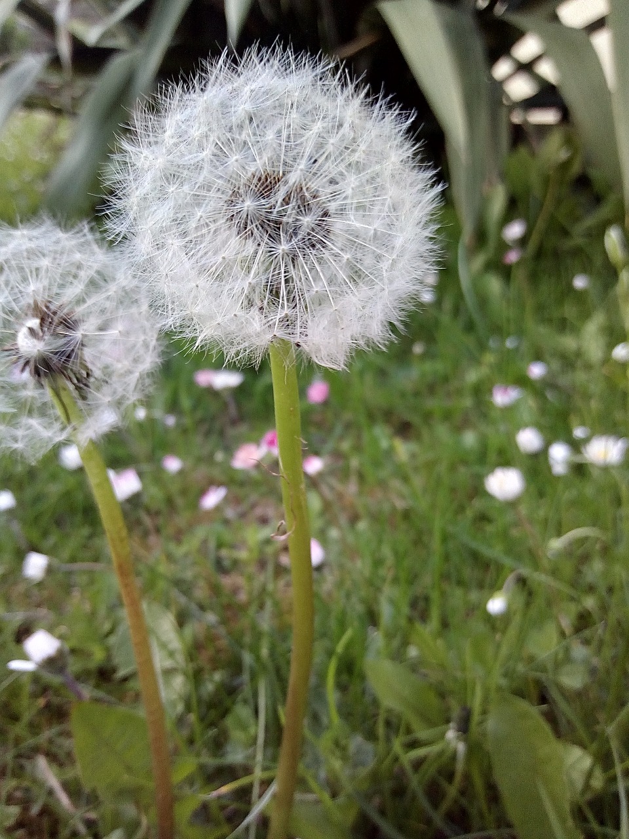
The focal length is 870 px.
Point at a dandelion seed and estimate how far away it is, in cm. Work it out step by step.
Pixel: (277, 210)
Edges: (133, 126), (422, 293)
Apparent size = sqrt((422 - 133)^2 + (293 - 126)^2) = 334 px
Physical size ≈ 4.8 cm
Depth = focal length * physical size / apparent size = 870 * 4.8 / 334 = 12.5 cm
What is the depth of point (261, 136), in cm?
12.5
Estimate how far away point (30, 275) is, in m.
0.135
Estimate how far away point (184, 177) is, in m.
0.126
